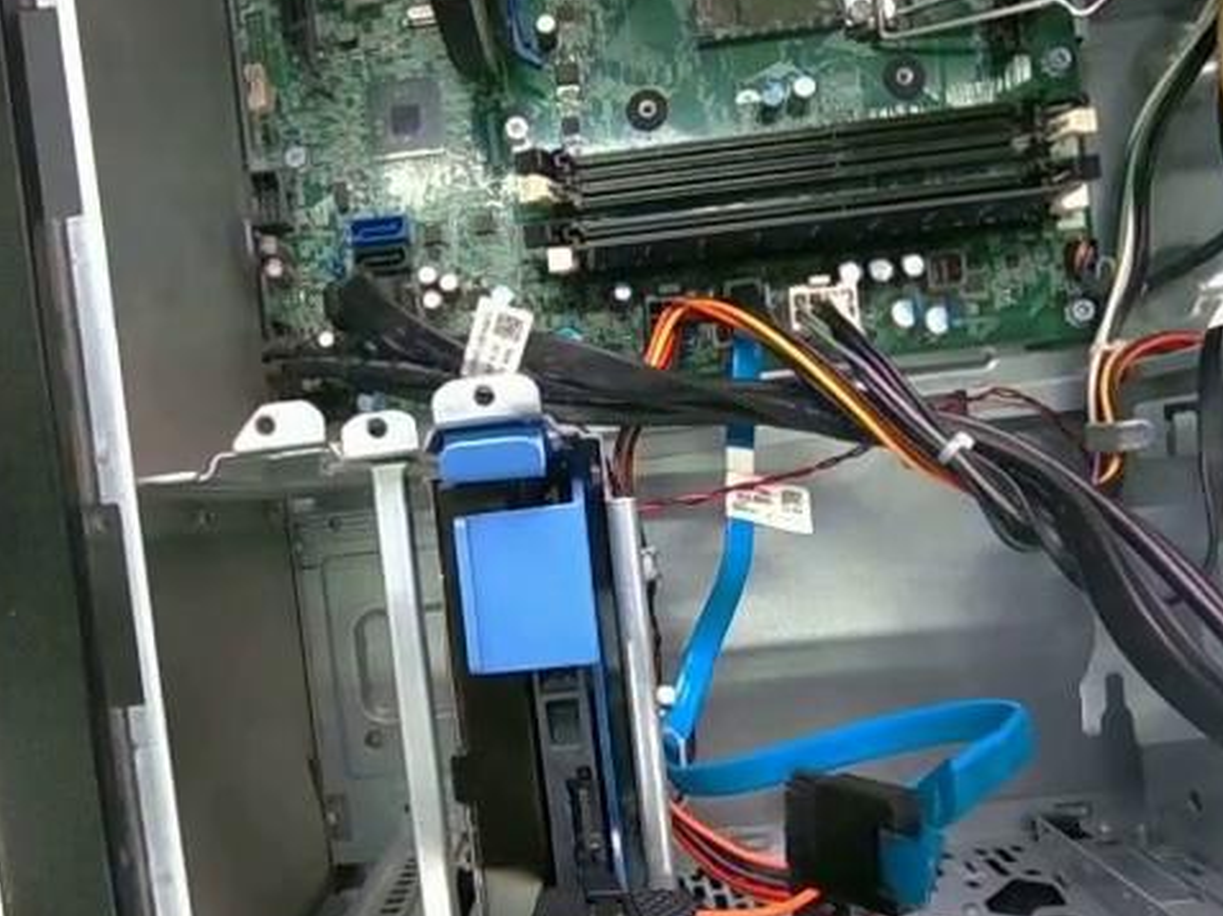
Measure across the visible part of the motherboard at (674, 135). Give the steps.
True size ≈ 24.4 cm
Opposite edges: (247, 135), (1088, 135)
Size in pixels = 1088 - 247 = 841 px
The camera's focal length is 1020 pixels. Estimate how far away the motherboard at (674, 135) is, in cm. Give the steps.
Depth = focal length · true size / size in pixels = 1020 · 24.4 / 841 = 29.6 cm
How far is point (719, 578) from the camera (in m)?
0.255
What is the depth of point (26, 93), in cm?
15.5
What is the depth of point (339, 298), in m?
0.268
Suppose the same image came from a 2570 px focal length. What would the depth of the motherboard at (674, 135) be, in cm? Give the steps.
Depth = focal length · true size / size in pixels = 2570 · 24.4 / 841 = 74.6 cm
